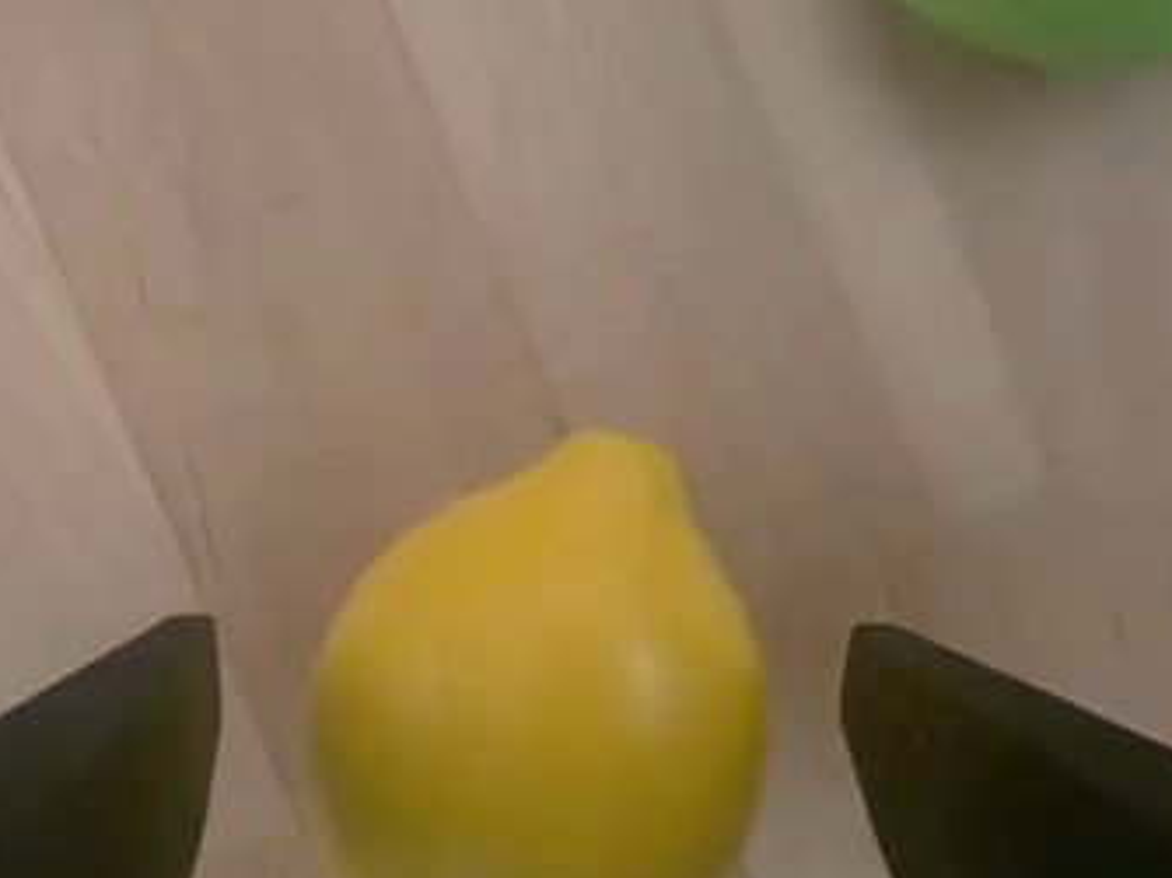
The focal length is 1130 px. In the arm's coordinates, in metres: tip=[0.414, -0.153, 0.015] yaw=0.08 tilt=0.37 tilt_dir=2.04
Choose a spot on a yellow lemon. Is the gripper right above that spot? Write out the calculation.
Yellow lemon: at (544, 676)
Spot straight below the gripper: (535, 695)
Gap right in the image ≈ 0.001 m
Gap up in the image ≈ 0.005 m
Image right, in the arm's axes = (cos(yaw), sin(yaw)) = (cos(0.08), sin(0.08)) = (0.997, 0.080)
Image up, in the arm's axes = (-sin(yaw), cos(yaw)) = (-0.080, 0.997)
Move = gap right × image right + gap up × image up = 0.001 × (0.997, 0.080) + 0.005 × (-0.080, 0.997) = (0.001, 0.005) m
Target = tip + move = (0.414, -0.153) + (0.001, 0.005) = (0.415, -0.148) m
Distance to move = √(0.001² + 0.005²) = 0.005 m
Lined up (within 0.02 m)? 0.005 < 0.02, so yes
